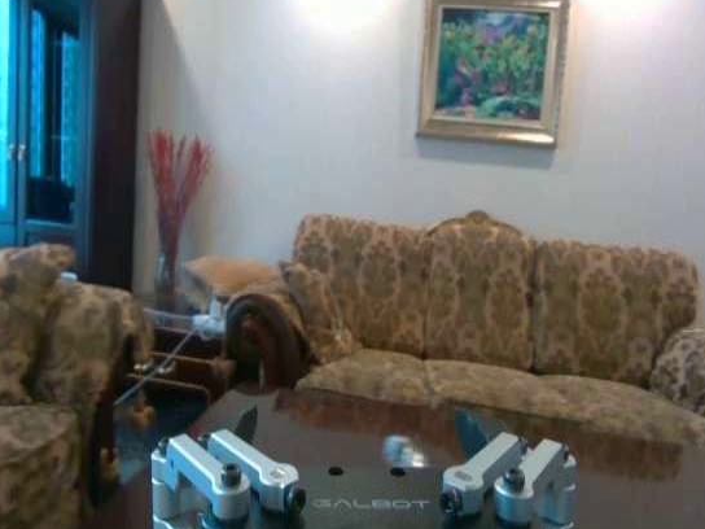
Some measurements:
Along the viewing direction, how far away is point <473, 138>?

2.45 metres

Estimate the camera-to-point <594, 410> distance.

1.56 metres

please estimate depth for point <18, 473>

0.88 metres

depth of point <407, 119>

2.49 metres

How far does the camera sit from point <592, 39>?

2.37 metres

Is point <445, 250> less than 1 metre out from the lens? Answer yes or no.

No

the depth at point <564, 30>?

2.35 metres

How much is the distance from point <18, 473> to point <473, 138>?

2.30 metres

